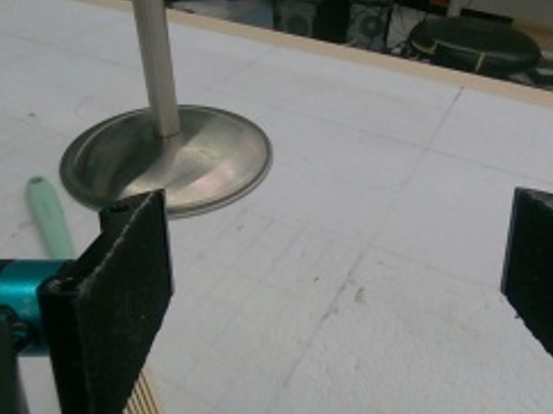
**Question:** I want to know how far the point at 440,30 is from the camera.
[A] 92.3 inches [B] 48.5 inches
**Answer:** B

**Question:** I want to know how far the spatula at pixel 58,226 is from the camera.
[A] 11.6 inches [B] 21.7 inches [C] 40.7 inches
**Answer:** A

**Question:** I want to know how far the point at 271,189 is from the camera.
[A] 29.8 inches [B] 13.0 inches [C] 19.6 inches
**Answer:** B

**Question:** I want to know how far the point at 133,249 is from the camera.
[A] 3.3 inches [B] 2.2 inches
**Answer:** A

**Question:** I want to know how far the point at 499,123 is from the camera.
[A] 4.6 inches [B] 2.5 inches [C] 16.1 inches [D] 8.6 inches
**Answer:** C

**Question:** I want to know how far the point at 176,235 is from the camera.
[A] 3.7 inches [B] 6.6 inches [C] 11.5 inches
**Answer:** C

